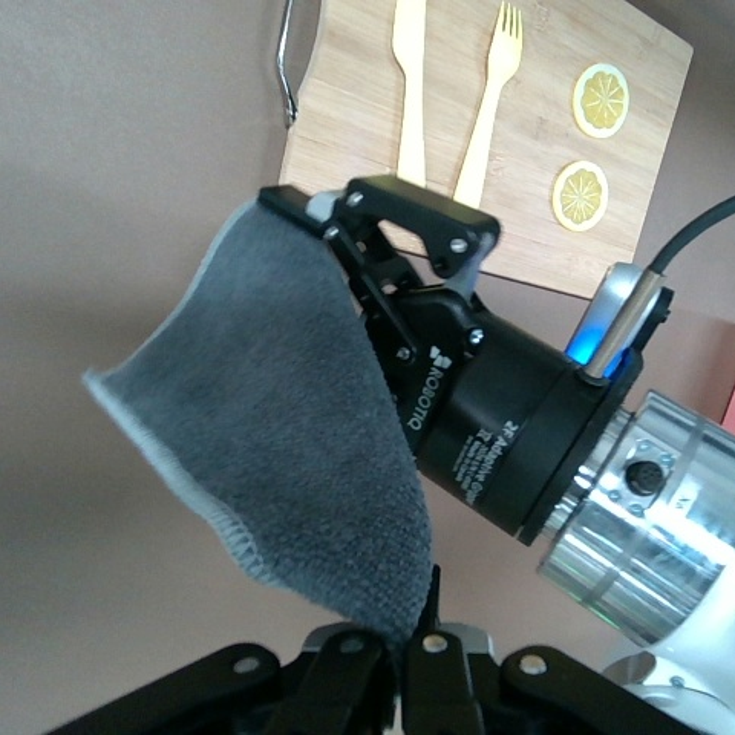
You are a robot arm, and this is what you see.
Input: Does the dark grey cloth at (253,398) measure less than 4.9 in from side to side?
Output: Yes.
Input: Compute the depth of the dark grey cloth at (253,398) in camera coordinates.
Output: 16.8 cm.
